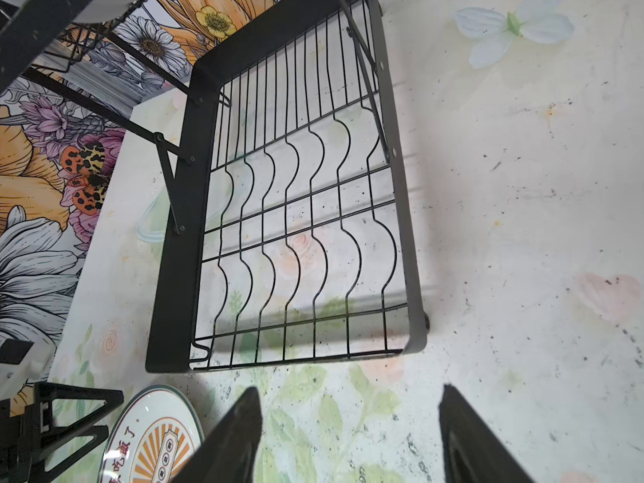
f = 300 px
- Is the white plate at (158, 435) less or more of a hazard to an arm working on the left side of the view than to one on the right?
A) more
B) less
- A)
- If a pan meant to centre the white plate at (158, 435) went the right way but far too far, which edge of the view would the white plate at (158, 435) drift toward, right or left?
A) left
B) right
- B)
